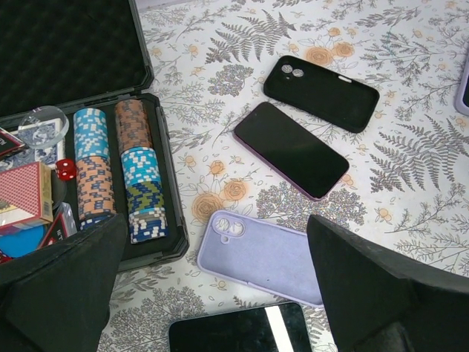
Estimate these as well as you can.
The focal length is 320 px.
> Tell me whether the phone near (310,165) is left or right of the end effector.
Right, as far as I can tell.
> So how far away from us is the lilac case near (253,252) in this picture in cm?
It's 36.9 centimeters away.
> By how much, and which way, is the lilac case near (253,252) off to the side of the gripper in cm?
4.4 centimeters to the right, approximately.
> camera to the phone near (310,165) distance pls
(Unit: cm)
The camera is 40.4 centimeters from the phone near (310,165).
